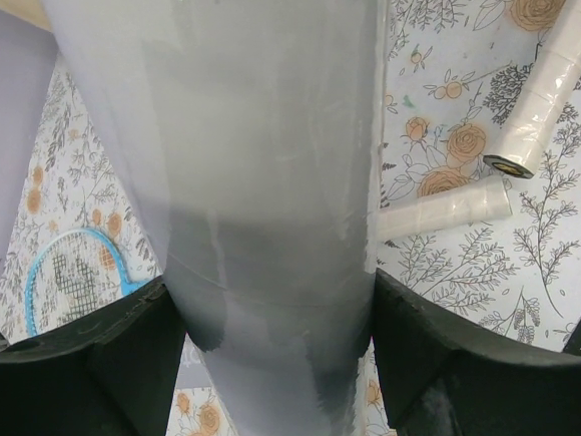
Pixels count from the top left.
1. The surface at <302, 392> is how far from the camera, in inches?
Around 4.5 inches
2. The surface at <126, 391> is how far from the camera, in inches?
Around 3.4 inches
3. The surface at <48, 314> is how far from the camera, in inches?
Around 22.1 inches
